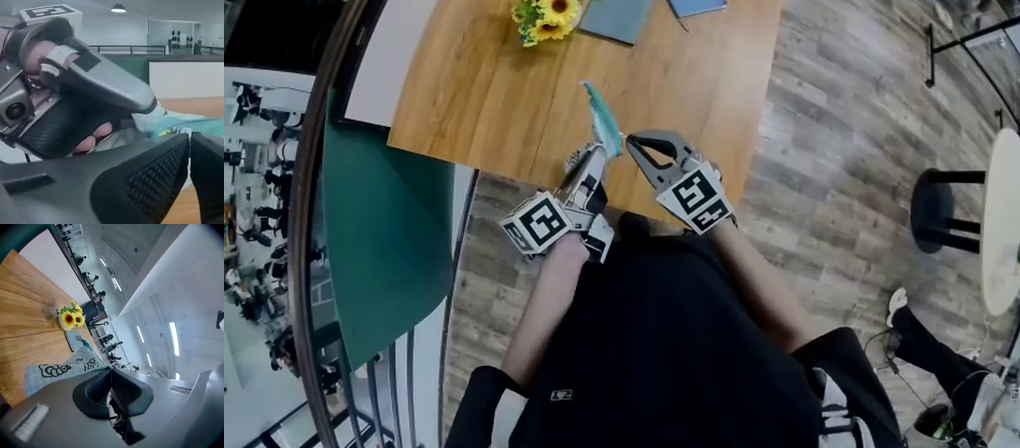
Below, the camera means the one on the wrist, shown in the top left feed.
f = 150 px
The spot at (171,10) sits 342 centimeters from the camera.
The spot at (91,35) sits 444 centimeters from the camera.
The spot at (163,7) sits 347 centimeters from the camera.
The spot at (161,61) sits 73 centimeters from the camera.
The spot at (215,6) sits 292 centimeters from the camera.
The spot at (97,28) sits 430 centimeters from the camera.
